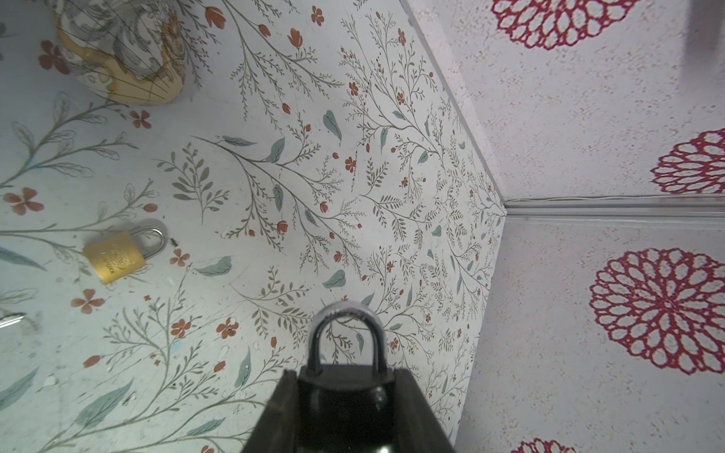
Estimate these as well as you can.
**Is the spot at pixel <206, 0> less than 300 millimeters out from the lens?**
yes

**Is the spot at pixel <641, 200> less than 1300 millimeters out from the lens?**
yes

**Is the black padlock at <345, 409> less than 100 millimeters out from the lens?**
yes

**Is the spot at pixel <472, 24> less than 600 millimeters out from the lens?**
yes

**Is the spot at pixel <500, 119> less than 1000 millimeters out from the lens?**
yes

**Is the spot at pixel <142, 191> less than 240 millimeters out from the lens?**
yes

